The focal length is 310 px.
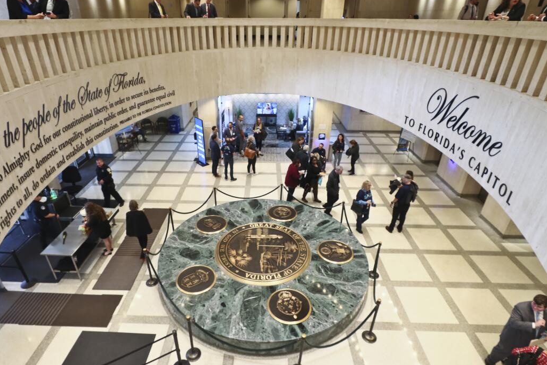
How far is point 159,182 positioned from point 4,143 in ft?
21.7

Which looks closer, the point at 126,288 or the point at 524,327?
the point at 524,327

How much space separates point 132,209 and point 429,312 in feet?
19.9

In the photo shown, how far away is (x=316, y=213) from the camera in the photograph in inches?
311

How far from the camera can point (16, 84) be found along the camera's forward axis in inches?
156

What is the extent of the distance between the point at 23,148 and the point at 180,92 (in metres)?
5.32

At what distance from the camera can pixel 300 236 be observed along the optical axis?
6.96 metres

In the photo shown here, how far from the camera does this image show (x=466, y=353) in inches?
203

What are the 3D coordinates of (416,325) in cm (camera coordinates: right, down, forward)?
(252, 254, 557)

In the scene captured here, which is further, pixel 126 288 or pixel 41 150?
pixel 126 288

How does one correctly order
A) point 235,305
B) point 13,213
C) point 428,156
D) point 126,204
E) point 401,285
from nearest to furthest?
point 13,213
point 235,305
point 401,285
point 126,204
point 428,156

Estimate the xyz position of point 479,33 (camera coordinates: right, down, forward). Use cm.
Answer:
(311, -226, 491)

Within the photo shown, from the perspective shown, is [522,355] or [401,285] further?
[401,285]

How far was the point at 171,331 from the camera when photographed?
527 cm

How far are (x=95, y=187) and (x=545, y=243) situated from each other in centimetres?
1080

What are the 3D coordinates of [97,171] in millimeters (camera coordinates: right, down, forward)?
(-4741, -292, 8151)

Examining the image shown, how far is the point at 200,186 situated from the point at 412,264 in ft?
21.2

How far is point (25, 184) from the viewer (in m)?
4.04

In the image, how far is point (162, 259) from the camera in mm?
6280

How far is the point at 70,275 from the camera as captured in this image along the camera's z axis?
249 inches

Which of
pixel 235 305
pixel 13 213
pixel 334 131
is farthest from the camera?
pixel 334 131

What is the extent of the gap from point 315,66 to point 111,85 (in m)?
5.97

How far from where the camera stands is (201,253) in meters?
6.42
